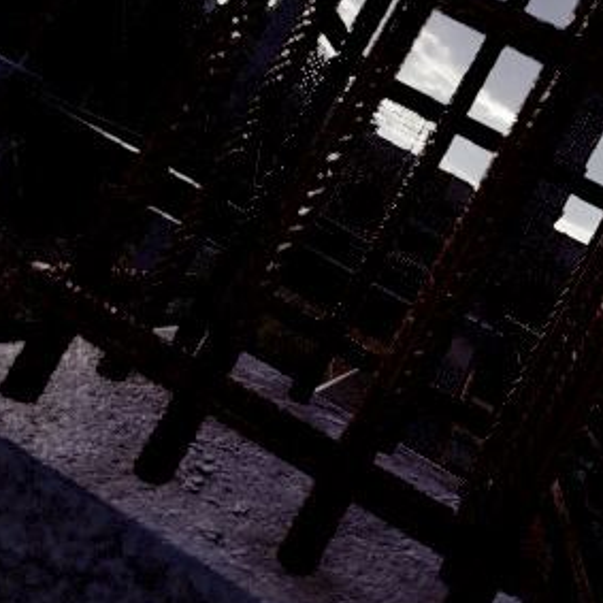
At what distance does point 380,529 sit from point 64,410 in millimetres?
345

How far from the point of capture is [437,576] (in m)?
0.74

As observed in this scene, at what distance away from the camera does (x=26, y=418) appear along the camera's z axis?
67 cm

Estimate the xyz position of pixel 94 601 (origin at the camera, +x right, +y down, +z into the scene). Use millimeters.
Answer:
(-145, 221, 596)

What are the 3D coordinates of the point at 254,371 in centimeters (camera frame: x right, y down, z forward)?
(-6, 10, 113)

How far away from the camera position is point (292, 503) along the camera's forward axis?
29.4 inches

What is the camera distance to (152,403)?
32.5 inches

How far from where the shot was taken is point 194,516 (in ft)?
2.10

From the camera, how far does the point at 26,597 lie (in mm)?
612

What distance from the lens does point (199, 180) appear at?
11.4 metres

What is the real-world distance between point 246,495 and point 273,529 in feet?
0.17

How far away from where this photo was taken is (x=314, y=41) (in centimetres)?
77

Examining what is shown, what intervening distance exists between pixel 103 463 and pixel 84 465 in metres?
0.02

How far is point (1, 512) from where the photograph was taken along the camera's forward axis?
619mm

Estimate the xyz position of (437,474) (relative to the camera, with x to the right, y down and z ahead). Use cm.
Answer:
(22, 26, 107)
